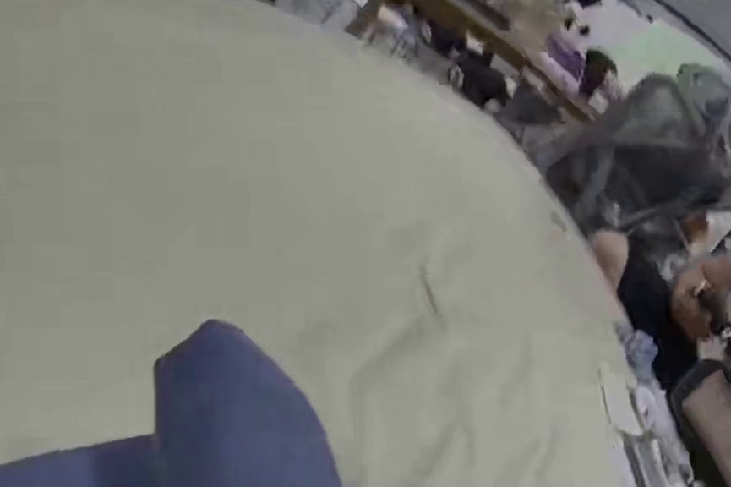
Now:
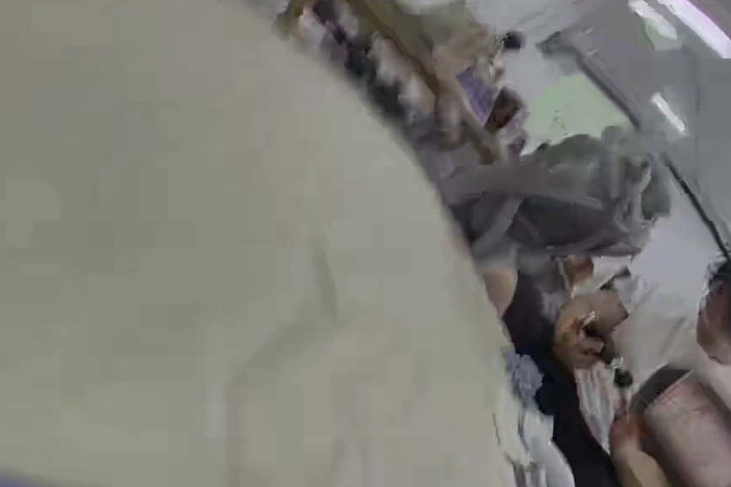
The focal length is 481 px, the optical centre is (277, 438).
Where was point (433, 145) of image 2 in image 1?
[529, 116]
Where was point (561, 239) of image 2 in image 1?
[664, 197]
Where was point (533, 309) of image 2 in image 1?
[651, 275]
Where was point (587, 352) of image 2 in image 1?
[701, 321]
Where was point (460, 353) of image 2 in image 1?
[566, 336]
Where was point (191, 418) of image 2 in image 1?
[319, 423]
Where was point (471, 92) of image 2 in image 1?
[559, 59]
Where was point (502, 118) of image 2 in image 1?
[595, 80]
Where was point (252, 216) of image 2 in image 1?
[356, 240]
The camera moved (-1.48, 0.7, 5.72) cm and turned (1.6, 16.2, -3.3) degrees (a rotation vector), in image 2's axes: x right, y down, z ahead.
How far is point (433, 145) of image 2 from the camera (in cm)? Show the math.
Same point in image 1: (529, 116)
Lens distortion: too large to triangulate
Depth ~ 137.0 cm
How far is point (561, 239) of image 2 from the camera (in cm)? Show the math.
Same point in image 1: (664, 197)
Lens distortion: too large to triangulate
Depth ~ 118.6 cm
